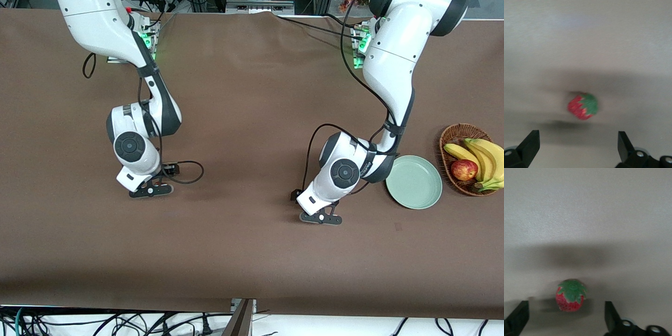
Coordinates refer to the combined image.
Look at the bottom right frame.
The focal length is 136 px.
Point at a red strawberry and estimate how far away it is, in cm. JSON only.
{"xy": [571, 295], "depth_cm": 14.0}
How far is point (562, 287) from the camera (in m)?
0.146
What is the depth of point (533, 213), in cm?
14.6
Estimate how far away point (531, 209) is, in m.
0.146
